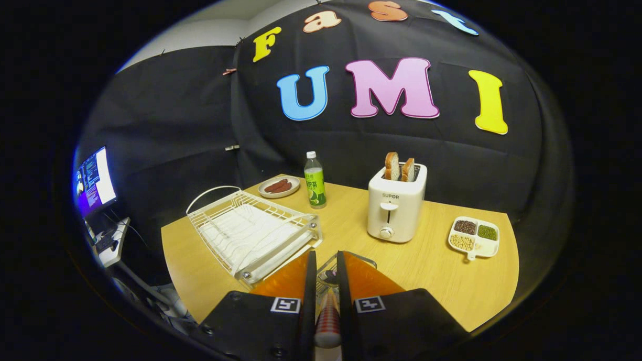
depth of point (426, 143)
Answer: It's roughly 21.1 in from the lens.
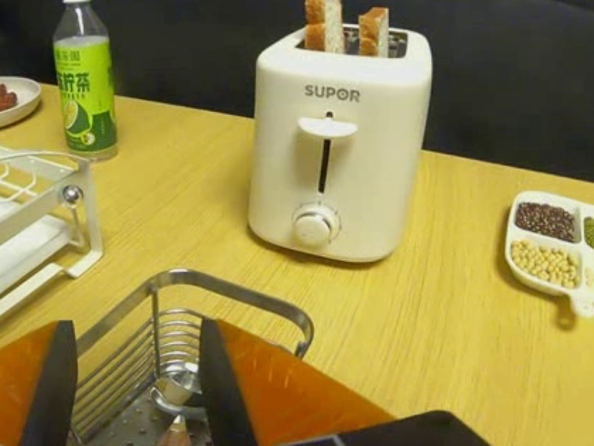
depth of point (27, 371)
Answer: It's roughly 4.0 in from the lens.
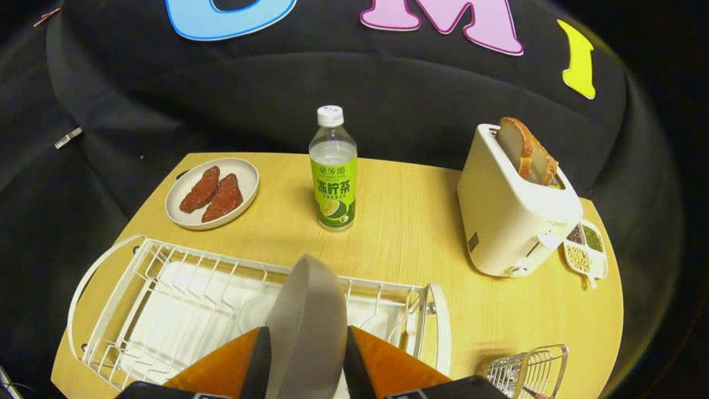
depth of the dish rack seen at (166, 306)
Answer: It's roughly 10.6 in from the lens.
